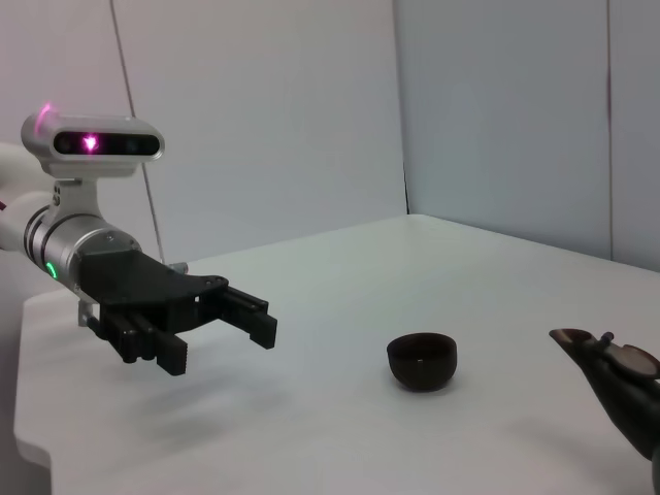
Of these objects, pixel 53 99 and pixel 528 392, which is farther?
pixel 53 99

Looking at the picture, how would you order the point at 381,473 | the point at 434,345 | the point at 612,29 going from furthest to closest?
the point at 612,29, the point at 434,345, the point at 381,473

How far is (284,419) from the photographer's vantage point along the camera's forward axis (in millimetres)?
441

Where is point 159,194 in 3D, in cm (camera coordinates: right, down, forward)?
(-24.2, -7.4, 85.5)

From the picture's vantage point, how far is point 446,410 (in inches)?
16.92

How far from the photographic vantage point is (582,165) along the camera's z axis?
0.712 m

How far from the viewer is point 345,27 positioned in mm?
919

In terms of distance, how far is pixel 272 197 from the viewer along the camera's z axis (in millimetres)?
926

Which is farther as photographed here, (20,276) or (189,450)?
(20,276)

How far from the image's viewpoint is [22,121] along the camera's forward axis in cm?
76.6

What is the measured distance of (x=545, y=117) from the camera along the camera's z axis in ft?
2.436

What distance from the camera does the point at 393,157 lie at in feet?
3.278

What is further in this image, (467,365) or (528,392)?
(467,365)

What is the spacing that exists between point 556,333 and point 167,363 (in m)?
0.223

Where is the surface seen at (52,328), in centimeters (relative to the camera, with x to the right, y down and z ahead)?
(-30.5, 8.5, 67.5)

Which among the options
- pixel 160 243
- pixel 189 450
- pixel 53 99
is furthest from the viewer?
pixel 160 243

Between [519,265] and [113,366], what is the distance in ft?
1.454

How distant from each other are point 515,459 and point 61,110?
0.675 m

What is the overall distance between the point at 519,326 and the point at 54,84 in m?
0.615

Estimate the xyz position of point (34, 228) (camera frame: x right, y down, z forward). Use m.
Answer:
(-0.230, -0.016, 0.479)

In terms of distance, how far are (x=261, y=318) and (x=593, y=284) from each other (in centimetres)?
37.7

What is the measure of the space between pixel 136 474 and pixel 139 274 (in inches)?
5.11

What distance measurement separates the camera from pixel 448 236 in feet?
2.866
